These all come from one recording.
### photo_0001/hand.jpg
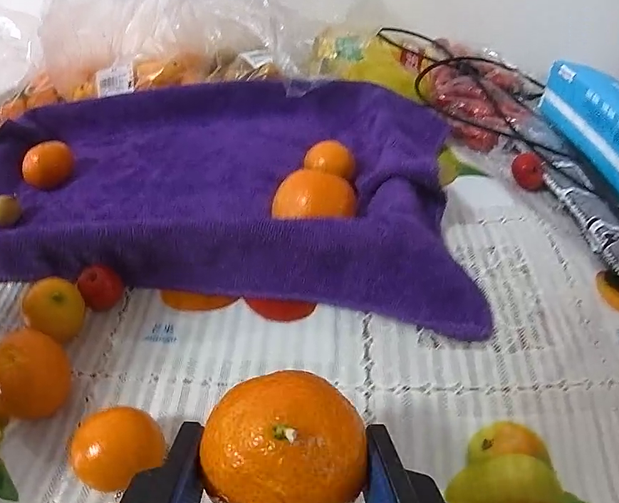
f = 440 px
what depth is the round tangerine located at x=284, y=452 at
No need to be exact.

It's about 9 centimeters away.

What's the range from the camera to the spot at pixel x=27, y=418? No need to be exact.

Maybe 15 centimeters.

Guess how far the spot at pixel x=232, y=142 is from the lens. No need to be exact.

That's 34 centimeters.

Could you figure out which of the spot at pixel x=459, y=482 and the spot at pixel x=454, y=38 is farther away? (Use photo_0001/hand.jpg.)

The spot at pixel x=454, y=38 is further.

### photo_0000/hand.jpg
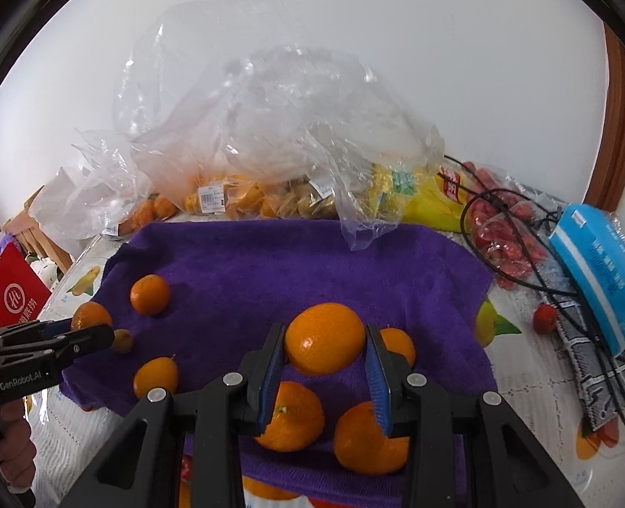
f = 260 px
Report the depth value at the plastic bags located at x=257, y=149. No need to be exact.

It's roughly 26 centimeters from the lens.

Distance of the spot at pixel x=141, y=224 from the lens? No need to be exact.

34 centimeters.

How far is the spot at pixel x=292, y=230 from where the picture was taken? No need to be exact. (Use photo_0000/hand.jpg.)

25 centimeters.

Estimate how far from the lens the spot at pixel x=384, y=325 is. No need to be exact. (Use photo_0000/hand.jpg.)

About 18 centimeters.

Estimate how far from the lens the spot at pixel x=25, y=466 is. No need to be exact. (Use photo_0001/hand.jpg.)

14 centimeters, roughly.

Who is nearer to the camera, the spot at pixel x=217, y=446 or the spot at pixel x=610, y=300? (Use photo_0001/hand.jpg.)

The spot at pixel x=217, y=446.

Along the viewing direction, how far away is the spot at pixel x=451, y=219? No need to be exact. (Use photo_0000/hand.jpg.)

I'd say 24 centimeters.

